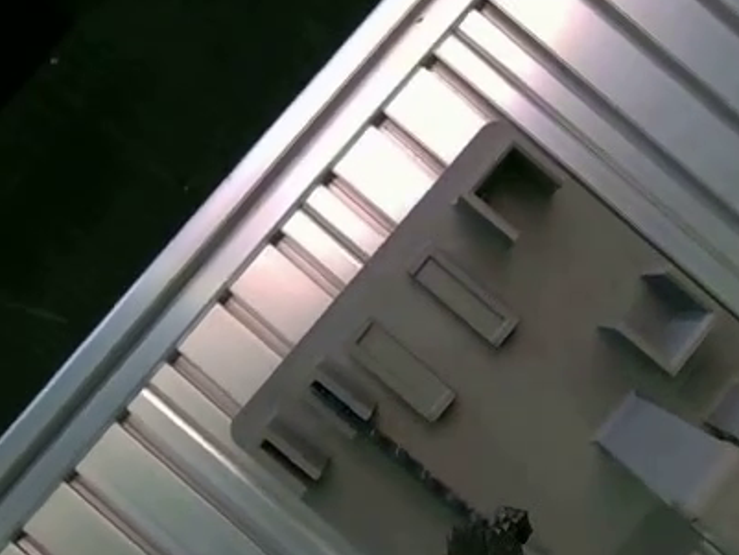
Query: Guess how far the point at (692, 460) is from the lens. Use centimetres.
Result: 23.9
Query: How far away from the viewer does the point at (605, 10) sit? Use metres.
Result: 0.364
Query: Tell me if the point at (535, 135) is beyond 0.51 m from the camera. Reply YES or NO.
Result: NO
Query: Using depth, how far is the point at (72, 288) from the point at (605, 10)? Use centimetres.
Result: 103.5
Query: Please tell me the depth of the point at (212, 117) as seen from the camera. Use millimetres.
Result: 1185
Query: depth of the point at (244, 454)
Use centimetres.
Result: 37.6
